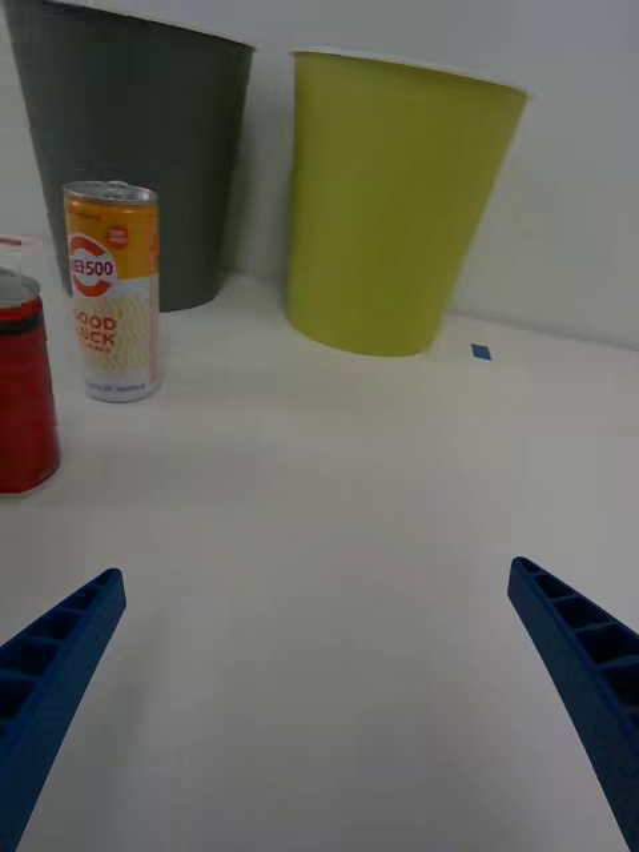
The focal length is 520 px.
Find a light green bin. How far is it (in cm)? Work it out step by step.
Position in the image: (389, 191)
Opposite edges: (362, 353), (412, 66)
Apparent span = √((412 − 362)² + (353 − 66)²) = 291 px
Actual span ≈ 22.7 cm
Depth = focal length × actual span ÷ apparent span = 520 × 22.7 ÷ 291 = 40.6 cm
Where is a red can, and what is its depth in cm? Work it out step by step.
Position in the image: (29, 447)
Opposite edges: (29, 278), (29, 489)
Apparent span = 489 − 278 = 211 px
Actual span ≈ 10.7 cm
Depth = focal length × actual span ÷ apparent span = 520 × 10.7 ÷ 211 = 26.4 cm
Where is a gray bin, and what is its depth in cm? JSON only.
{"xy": [176, 113], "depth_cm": 41.2}
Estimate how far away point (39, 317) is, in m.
0.237
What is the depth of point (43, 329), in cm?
24.4
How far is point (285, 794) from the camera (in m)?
0.177
